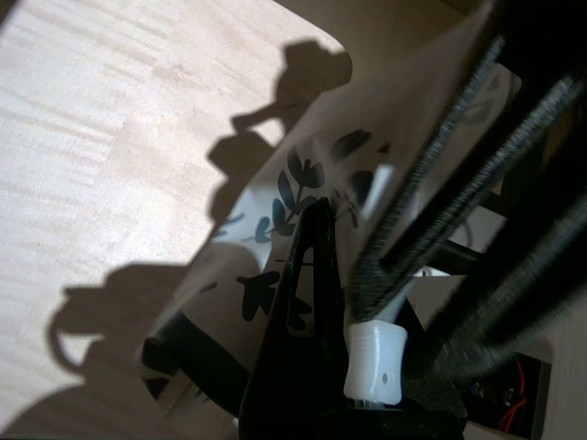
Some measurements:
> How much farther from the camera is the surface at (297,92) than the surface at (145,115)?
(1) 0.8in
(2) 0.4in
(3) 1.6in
3
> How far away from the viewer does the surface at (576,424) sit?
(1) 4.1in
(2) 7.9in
2
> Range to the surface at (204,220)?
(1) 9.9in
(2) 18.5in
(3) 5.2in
1
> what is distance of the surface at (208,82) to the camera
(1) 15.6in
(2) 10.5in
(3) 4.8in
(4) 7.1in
2
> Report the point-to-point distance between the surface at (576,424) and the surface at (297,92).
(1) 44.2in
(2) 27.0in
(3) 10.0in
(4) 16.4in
3
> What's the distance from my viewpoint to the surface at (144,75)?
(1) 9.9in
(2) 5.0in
1
